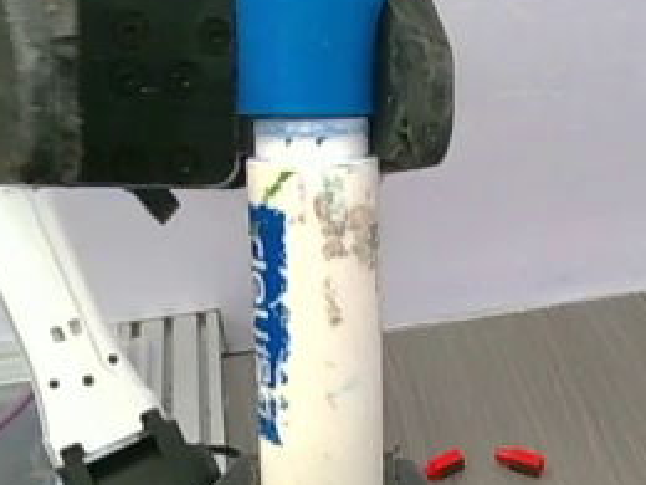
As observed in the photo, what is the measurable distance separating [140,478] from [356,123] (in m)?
0.446

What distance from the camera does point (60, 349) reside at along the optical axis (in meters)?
0.519

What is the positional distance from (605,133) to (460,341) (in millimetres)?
212

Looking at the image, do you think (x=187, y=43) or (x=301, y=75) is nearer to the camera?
(x=301, y=75)

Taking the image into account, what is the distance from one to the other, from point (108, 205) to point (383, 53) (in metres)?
0.744

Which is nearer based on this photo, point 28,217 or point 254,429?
point 28,217

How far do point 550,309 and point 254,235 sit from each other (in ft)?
2.483

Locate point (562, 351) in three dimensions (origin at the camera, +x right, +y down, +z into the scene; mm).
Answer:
(195, 89, 786)

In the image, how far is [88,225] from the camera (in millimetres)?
833

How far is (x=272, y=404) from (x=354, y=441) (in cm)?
1.0

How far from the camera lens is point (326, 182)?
102mm

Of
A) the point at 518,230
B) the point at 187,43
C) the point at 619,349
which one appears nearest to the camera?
the point at 187,43

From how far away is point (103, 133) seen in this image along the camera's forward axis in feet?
0.548

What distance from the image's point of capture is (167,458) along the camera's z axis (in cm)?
52.4

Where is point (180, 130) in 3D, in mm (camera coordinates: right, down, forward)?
(-25, -19, 172)

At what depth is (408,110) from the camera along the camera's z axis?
103 mm

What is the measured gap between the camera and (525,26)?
30.33 inches

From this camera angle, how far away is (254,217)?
0.107 metres

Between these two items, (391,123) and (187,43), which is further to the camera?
(187,43)

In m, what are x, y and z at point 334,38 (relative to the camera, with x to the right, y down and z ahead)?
(0.001, -0.020, 0.100)

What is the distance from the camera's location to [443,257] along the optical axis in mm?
874

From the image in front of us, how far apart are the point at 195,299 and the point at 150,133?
0.722 meters

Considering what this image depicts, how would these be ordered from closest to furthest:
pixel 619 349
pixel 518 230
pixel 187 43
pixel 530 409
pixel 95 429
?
pixel 187 43, pixel 95 429, pixel 530 409, pixel 619 349, pixel 518 230
